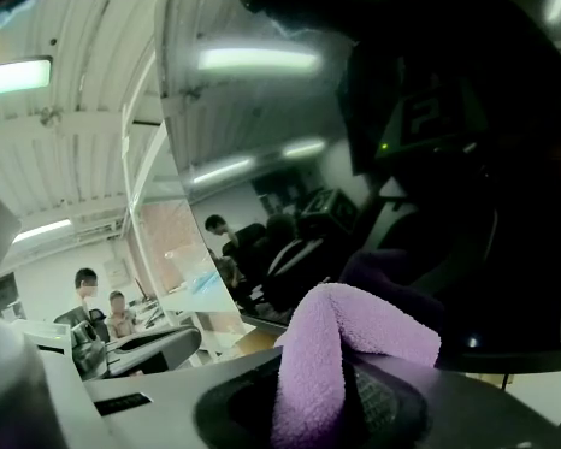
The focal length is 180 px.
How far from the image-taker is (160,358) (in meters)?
0.135

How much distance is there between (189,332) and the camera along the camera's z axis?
0.572 ft

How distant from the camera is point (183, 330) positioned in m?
0.176

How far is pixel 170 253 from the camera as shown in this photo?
0.432 m
